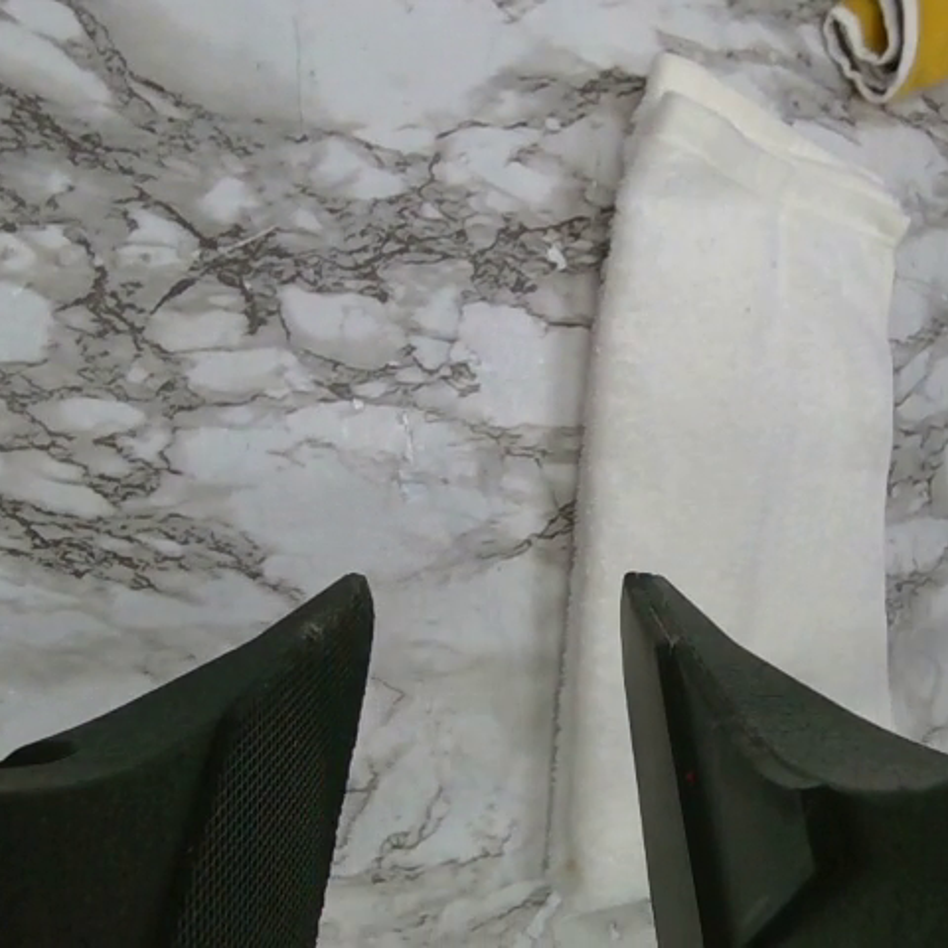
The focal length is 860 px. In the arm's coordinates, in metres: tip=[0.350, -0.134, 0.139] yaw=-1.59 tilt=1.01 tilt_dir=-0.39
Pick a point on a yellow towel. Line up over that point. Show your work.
Yellow towel: pixel (903, 44)
Going straight down, the gripper lands at: (294, 558)
Offset right in the image ≈ 0.242 m
Offset up in the image ≈ 0.212 m
Image right, in the arm's axes = (cos(yaw), sin(yaw)) = (cos(-1.59), sin(-1.59)) = (-0.019, -1.000)
Image up, in the arm's axes = (-sin(yaw), cos(yaw)) = (1.000, -0.019)
Move = offset right × image right + offset up × image up = 0.242 × (-0.019, -1.000) + 0.212 × (1.000, -0.019) = (0.207, -0.246) m
New position = tip + move = (0.350, -0.134) + (0.207, -0.246) = (0.557, -0.380) m
Distance to move = √(0.207² + (-0.246)²) = 0.322 m
Already lined up (within 0.02 m)? 0.322 ≥ 0.02, so no
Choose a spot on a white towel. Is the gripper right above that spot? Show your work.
White towel: pixel (735, 449)
Going straight down, the gripper lands at: (294, 558)
Offset right in the image ≈ 0.159 m
Offset up in the image ≈ 0.038 m
Image right, in the arm's axes = (cos(yaw), sin(yaw)) = (cos(-1.59), sin(-1.59)) = (-0.019, -1.000)
Image up, in the arm's axes = (-sin(yaw), cos(yaw)) = (1.000, -0.019)
Move = offset right × image right + offset up × image up = 0.159 × (-0.019, -1.000) + 0.038 × (1.000, -0.019) = (0.035, -0.160) m
New position = tip + move = (0.350, -0.134) + (0.035, -0.160) = (0.385, -0.294) m
Distance to move = √(0.035² + (-0.160)²) = 0.164 m
Lined up (within 0.02 m)? 0.164 ≥ 0.02, so no
